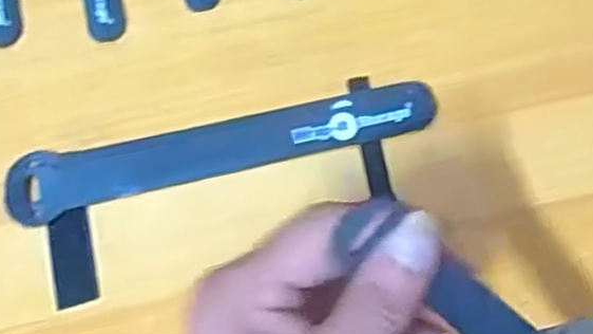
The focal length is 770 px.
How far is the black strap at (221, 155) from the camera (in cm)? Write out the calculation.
Edge pixels: (4, 199), (429, 89)
Actual span ≈ 20.8 cm
Apparent span = √((429 − 4)² + (199 − 89)²) = 439 px
Distance from the camera = focal length × actual span / apparent span = 770 × 20.8 / 439 = 36.5 cm
